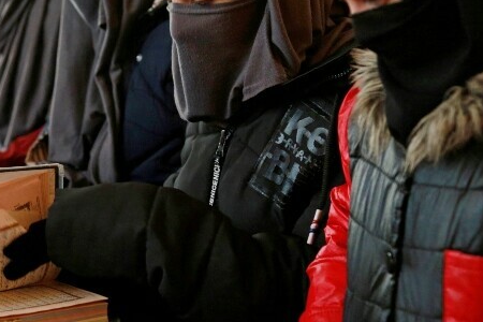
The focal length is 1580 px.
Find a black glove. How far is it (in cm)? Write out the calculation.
Position in the image: (27, 251)
Edges: (9, 278), (45, 220)
Span in the image = √((45 - 9)² + (278 - 220)²) = 68 px
Actual span ≈ 8.3 cm
Depth = focal length × actual span / span in the image = 1580 × 8.3 / 68 = 192.9 cm
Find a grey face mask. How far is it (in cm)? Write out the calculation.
Position in the image: (211, 56)
Edges: (198, 120), (223, 3)
Span in the image = √((223 - 198)² + (120 - 3)²) = 120 px
Actual span ≈ 16.5 cm
Depth = focal length × actual span / span in the image = 1580 × 16.5 / 120 = 217.2 cm
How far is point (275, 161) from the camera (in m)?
2.071
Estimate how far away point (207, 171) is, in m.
2.171
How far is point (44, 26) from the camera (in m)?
3.040
